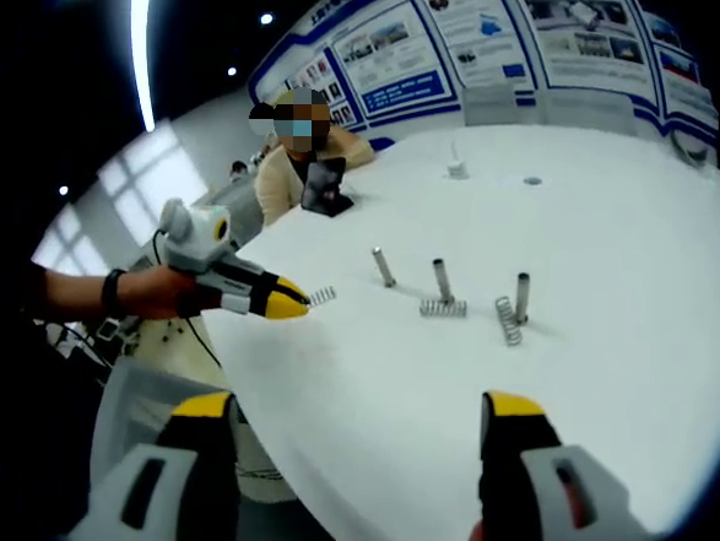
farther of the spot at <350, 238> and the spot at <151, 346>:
The spot at <151, 346>.
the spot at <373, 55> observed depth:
1.9 metres.
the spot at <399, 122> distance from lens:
2.4 metres.
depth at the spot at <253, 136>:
4.0 metres.
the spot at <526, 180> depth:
0.4 metres.
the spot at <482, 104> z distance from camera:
1.5 metres.
